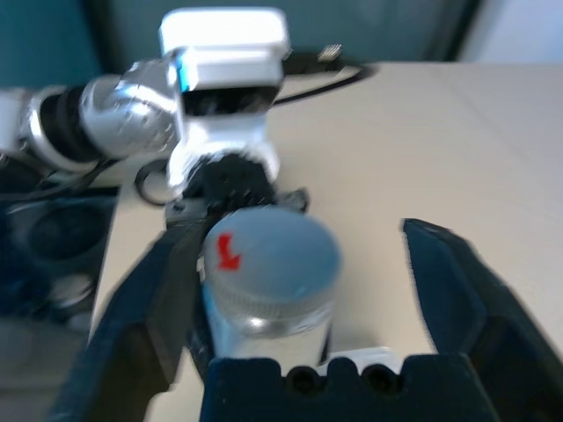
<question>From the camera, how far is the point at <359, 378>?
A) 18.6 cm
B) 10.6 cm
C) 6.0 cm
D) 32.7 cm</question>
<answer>C)</answer>
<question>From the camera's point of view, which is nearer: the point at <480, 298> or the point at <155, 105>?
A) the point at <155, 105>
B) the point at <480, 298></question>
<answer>B)</answer>
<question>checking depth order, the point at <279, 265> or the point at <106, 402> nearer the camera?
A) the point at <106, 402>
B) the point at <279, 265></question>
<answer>A)</answer>
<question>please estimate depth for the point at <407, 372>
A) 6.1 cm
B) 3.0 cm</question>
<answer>A)</answer>
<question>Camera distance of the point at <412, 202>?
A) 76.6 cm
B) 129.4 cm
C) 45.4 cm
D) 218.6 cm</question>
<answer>C)</answer>
